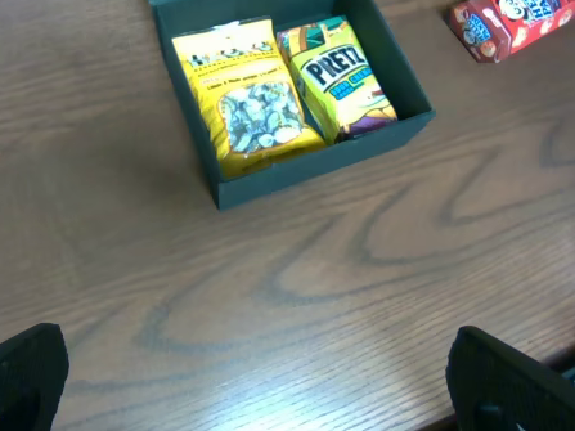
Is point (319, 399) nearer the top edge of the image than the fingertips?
No.
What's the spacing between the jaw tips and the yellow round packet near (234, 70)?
~35.3 cm.
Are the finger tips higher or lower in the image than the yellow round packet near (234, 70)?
Lower.
